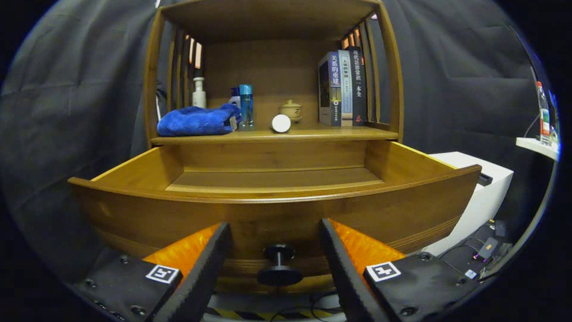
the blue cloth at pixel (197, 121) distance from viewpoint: 0.366 m
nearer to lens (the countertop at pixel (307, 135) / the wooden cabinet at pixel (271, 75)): the countertop
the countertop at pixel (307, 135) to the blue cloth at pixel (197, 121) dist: 0.227 m
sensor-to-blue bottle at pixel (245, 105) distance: 0.580 m
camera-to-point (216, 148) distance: 0.474 m
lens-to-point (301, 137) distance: 0.361 m
